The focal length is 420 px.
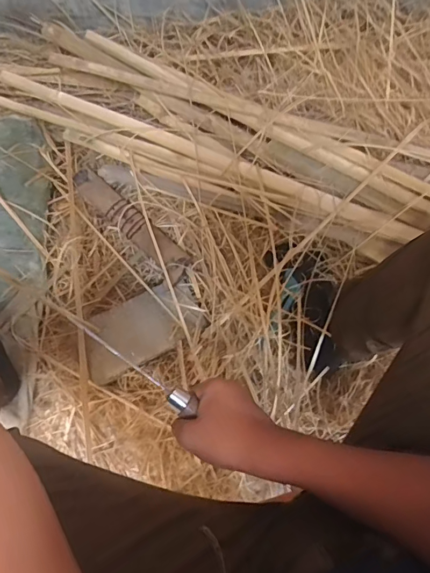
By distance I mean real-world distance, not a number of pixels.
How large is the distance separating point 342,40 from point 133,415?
2.383 feet

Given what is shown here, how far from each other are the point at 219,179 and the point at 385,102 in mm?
308

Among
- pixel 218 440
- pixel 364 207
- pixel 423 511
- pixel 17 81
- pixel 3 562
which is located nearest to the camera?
pixel 3 562

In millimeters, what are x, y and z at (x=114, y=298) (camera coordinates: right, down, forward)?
(-185, 21, 763)

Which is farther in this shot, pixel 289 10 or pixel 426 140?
pixel 289 10

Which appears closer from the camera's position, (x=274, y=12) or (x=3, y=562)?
(x=3, y=562)

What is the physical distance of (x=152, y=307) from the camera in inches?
27.91

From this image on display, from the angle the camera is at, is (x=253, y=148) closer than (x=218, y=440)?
No

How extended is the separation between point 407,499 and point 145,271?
55.0 centimetres

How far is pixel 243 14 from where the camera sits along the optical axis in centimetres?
77.3

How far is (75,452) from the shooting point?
68.1 cm

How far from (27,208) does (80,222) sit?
0.309 feet

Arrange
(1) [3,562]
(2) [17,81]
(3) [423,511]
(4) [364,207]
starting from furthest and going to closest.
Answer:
(2) [17,81] > (4) [364,207] > (3) [423,511] > (1) [3,562]

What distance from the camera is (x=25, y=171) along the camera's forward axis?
0.740 meters

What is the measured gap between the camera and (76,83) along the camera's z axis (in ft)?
2.852

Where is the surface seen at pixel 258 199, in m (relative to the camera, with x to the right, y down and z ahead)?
(0.071, -0.142, 0.682)

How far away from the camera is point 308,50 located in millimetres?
729

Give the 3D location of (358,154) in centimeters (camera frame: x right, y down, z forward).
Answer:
(23.5, -21.8, 68.4)

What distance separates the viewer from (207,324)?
0.688m

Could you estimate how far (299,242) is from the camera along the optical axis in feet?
2.255

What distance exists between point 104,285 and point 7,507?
0.565 meters

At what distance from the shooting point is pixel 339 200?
2.173 ft

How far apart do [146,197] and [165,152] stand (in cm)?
8.8
